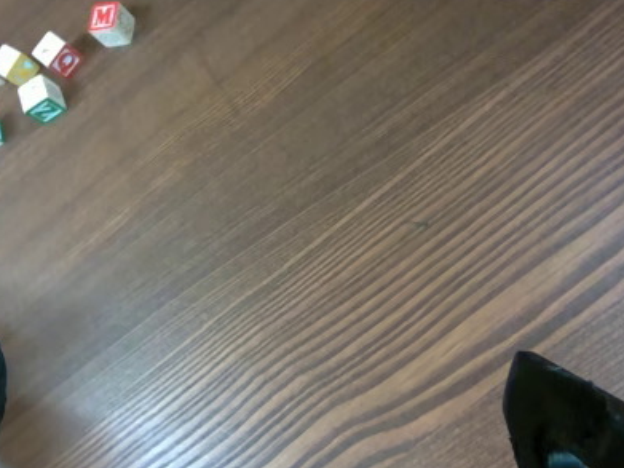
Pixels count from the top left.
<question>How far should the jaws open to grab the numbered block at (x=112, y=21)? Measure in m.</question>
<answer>Best guess: 0.043 m.</answer>
